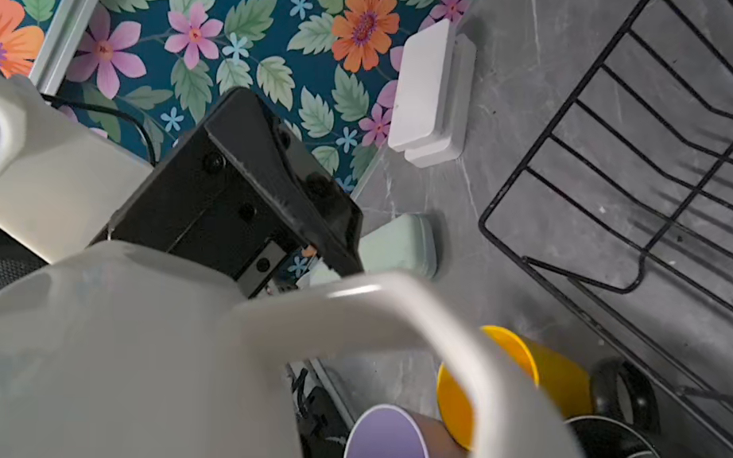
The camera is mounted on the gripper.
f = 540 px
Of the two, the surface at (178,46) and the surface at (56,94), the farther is the surface at (178,46).
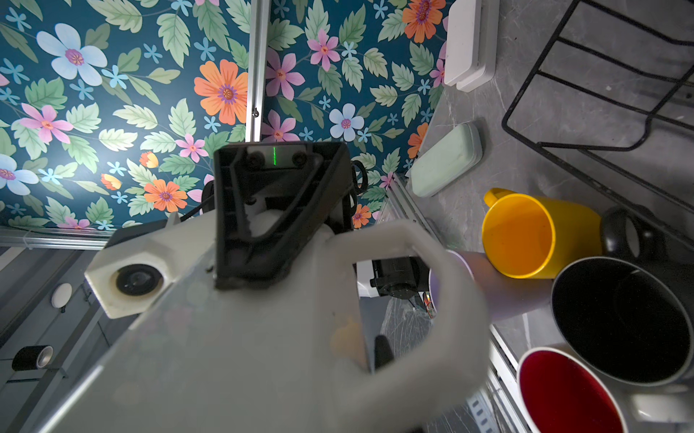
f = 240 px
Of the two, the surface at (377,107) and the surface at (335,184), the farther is the surface at (377,107).
